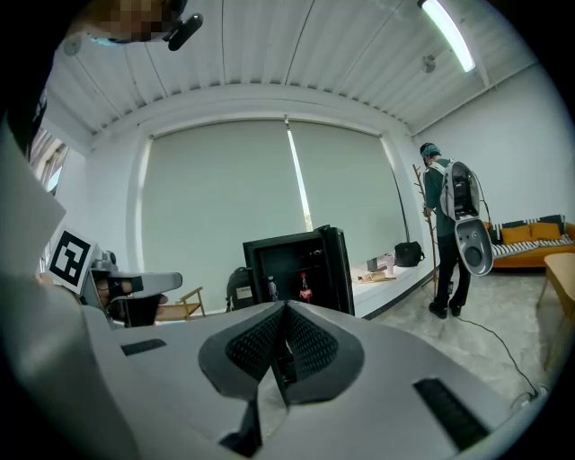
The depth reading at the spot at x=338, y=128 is 1.64 m.
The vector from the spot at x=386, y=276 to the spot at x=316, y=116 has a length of 2.20 m.
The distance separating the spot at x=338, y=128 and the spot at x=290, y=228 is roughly 1.66 m.
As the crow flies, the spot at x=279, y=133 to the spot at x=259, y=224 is 1.12 m.
